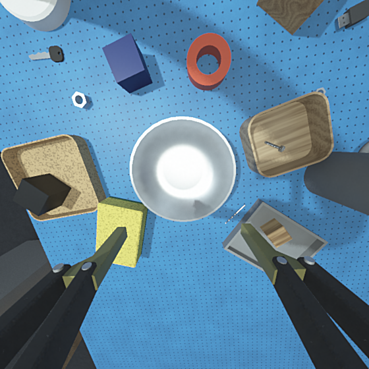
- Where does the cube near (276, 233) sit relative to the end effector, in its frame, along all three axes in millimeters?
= right by 149 / down by 70 / forward by 92
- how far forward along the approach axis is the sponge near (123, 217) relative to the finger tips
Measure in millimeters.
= 106
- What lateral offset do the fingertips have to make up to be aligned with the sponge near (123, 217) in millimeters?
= left by 97
